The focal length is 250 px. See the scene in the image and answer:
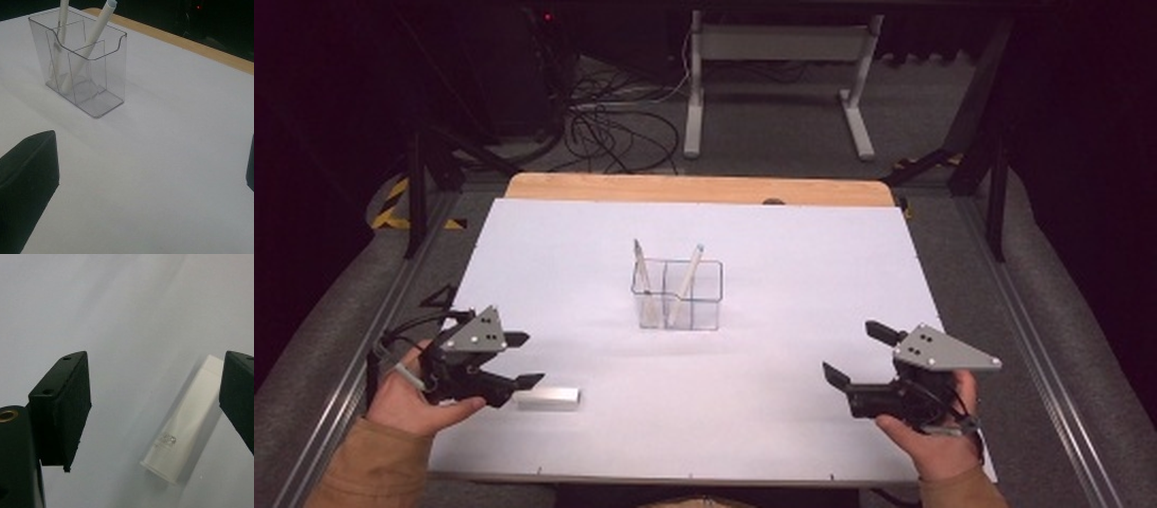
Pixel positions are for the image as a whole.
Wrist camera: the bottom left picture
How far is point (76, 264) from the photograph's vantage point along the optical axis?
243mm

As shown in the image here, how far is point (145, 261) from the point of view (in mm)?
229

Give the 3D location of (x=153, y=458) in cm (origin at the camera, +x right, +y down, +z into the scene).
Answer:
(1.6, 4.9, 15.2)

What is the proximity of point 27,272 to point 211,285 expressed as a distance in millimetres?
181

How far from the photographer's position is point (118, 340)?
20.9cm

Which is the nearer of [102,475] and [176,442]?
[176,442]

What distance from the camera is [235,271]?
8.20 inches

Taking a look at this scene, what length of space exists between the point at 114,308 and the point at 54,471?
14.3cm

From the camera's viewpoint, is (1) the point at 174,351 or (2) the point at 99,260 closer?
(1) the point at 174,351

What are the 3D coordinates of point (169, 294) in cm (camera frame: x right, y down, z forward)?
(3.8, -7.6, 21.3)

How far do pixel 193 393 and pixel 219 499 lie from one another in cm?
7.2

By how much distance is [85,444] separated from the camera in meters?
0.187

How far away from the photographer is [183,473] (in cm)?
16.7

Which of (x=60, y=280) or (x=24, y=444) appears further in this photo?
(x=60, y=280)

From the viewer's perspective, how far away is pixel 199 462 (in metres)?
0.168

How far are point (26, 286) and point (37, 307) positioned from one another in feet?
0.100

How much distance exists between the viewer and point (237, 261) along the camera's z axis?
0.692 feet
